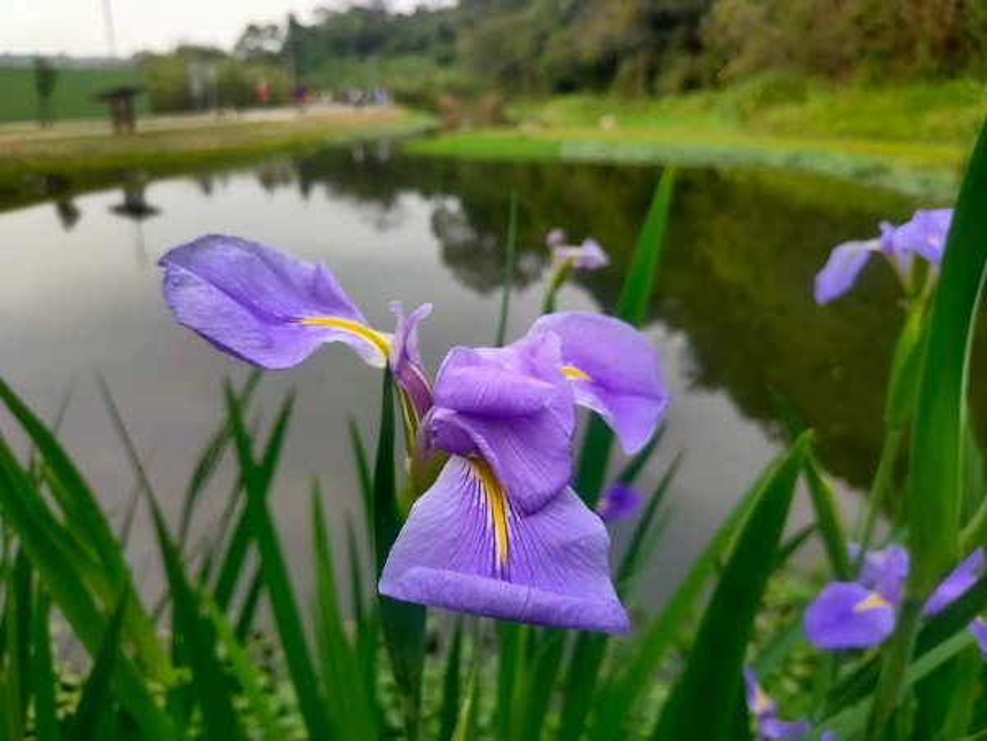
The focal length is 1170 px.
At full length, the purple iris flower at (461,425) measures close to four inches.
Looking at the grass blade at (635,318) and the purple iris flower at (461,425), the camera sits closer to the purple iris flower.
